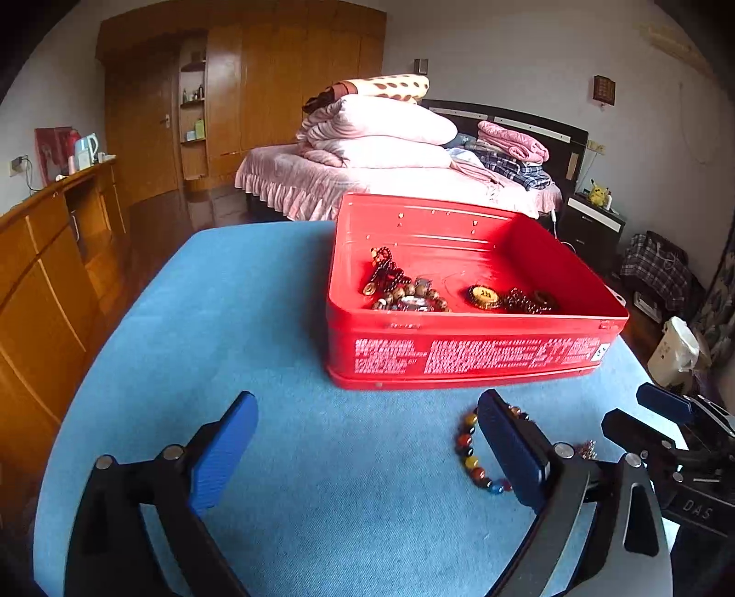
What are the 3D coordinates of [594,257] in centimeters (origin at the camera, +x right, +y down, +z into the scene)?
(166.9, -40.9, 155.0)

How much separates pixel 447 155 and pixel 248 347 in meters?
1.44

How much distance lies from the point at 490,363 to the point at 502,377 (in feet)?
0.07

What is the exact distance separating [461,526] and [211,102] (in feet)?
11.59

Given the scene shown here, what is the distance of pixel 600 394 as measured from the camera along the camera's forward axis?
7.18 inches

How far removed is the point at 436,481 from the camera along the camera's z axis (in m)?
0.14

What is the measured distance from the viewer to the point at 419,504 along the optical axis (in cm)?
12.7

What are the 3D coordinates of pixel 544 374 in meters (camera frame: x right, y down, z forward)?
(0.140, 0.049, 0.189)

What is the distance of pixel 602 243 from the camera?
1.46m

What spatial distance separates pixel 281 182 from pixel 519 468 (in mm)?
1558

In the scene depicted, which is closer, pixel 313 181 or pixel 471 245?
pixel 471 245

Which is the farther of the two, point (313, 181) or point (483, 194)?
point (483, 194)

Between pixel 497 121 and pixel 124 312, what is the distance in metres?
3.20

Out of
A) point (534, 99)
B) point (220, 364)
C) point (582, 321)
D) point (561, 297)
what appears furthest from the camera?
point (534, 99)

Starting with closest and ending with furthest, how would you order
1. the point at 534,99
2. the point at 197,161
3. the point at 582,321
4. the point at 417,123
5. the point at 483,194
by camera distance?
the point at 582,321
the point at 417,123
the point at 483,194
the point at 534,99
the point at 197,161

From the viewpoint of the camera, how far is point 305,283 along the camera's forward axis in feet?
0.93

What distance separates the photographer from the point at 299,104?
8.646ft

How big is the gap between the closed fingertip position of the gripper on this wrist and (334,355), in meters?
0.05

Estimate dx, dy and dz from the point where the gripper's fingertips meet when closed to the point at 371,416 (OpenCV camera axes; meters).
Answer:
(0.003, 0.031, 0.042)

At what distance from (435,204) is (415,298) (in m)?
0.15

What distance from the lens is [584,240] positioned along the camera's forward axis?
1578 millimetres

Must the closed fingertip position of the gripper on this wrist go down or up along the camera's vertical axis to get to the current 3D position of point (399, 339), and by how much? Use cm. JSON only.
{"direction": "up", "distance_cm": 2.0}

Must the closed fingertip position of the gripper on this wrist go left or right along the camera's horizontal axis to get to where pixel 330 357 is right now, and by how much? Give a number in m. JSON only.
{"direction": "left", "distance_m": 0.024}

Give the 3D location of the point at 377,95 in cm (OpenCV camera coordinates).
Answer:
(4.0, -89.0, 90.6)

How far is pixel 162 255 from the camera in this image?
4.823ft

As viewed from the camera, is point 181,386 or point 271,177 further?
point 271,177

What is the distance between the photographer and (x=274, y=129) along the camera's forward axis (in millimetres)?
2668
